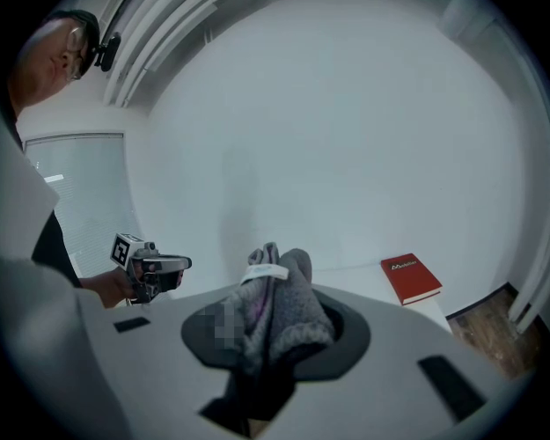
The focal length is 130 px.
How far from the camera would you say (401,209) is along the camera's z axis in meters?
0.440

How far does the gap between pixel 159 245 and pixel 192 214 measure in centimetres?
52.7

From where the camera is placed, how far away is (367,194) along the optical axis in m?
0.488

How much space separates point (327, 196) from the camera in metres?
0.559

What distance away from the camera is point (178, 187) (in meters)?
0.925

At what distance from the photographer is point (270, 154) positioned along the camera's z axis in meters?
0.600

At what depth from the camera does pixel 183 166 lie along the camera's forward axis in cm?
84.6

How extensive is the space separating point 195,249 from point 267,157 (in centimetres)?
96.1

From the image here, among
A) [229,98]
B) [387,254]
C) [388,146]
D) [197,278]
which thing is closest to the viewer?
[388,146]

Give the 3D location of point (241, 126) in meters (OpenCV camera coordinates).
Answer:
(-0.179, -0.496, 0.606)

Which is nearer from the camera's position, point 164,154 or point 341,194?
point 341,194

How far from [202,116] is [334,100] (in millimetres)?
787

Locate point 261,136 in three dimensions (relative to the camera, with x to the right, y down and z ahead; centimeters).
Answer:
(-6.6, -40.9, 58.7)

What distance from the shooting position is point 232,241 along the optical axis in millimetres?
849

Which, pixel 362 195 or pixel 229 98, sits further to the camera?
pixel 229 98

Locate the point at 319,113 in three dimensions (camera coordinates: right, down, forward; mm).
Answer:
(187, -456, 463)

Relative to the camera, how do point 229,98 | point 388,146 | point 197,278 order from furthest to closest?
1. point 197,278
2. point 229,98
3. point 388,146

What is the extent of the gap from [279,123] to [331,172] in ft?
1.086

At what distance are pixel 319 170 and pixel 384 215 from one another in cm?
34.7

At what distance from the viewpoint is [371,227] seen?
1.693ft

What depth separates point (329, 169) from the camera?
20.55 inches

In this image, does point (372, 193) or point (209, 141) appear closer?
point (372, 193)

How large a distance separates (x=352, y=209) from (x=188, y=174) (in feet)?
3.462
